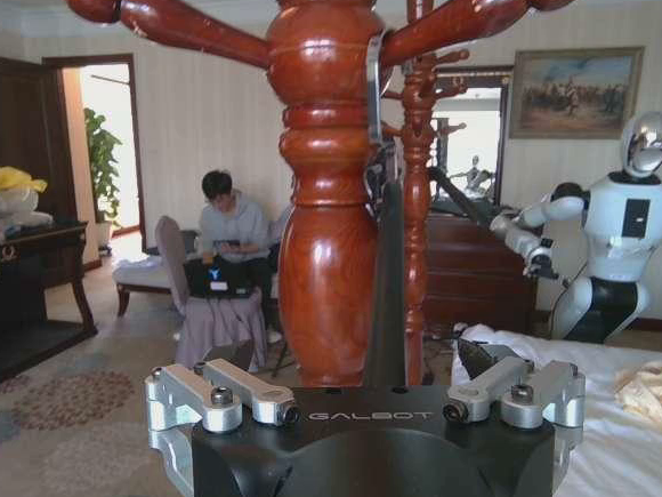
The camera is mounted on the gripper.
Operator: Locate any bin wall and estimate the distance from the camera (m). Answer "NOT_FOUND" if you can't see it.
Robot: NOT_FOUND
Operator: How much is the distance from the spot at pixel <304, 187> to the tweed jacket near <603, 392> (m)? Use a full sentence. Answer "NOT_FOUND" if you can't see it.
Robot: NOT_FOUND
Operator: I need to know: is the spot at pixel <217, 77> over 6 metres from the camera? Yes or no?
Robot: No
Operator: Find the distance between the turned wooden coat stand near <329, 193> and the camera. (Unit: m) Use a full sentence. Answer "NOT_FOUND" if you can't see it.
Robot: Relative to the camera, the turned wooden coat stand near <329, 193> sits at a depth of 0.31 metres.
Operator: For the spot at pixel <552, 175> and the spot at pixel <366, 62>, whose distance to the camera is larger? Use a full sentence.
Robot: Of the spot at pixel <552, 175> and the spot at pixel <366, 62>, the one farther from the camera is the spot at pixel <552, 175>.
